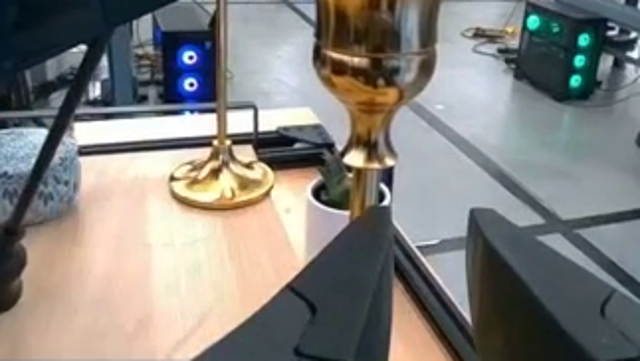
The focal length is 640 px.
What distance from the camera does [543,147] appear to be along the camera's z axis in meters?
2.91

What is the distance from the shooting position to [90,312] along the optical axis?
316 mm

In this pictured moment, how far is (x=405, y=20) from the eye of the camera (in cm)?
11.4

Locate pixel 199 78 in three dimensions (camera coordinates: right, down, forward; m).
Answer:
(-0.505, -0.437, 2.753)

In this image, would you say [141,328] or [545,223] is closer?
[141,328]

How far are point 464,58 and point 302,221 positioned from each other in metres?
3.65

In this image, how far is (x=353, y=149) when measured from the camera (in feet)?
0.43

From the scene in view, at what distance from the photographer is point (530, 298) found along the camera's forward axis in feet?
0.25

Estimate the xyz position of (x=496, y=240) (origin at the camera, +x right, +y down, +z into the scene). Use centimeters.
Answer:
(2.5, 0.8, 9.0)

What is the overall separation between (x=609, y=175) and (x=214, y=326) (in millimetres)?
2706

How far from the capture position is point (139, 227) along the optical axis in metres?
0.38

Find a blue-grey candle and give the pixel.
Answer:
(14, 169)

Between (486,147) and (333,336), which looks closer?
(333,336)

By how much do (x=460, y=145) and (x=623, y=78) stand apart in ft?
4.99

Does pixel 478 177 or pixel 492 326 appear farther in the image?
pixel 478 177

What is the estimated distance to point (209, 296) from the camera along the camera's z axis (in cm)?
32.9

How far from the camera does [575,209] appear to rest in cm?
241.6

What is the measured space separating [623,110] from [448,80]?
3.222ft
